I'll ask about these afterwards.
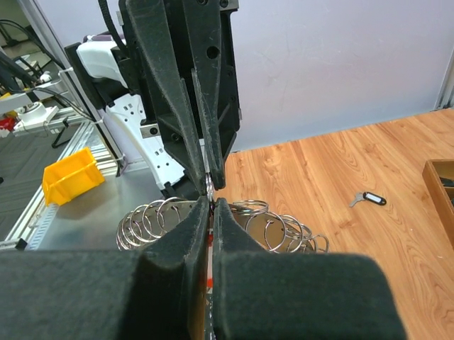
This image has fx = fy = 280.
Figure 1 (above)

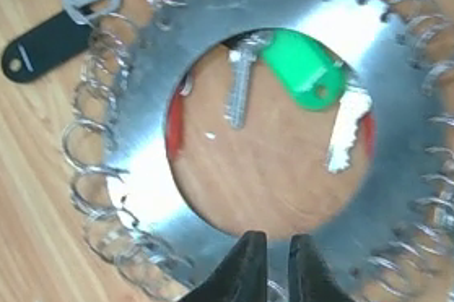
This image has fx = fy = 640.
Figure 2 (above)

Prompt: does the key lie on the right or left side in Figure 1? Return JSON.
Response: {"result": "right"}

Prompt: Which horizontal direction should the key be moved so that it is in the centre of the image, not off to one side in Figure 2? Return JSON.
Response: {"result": "left"}

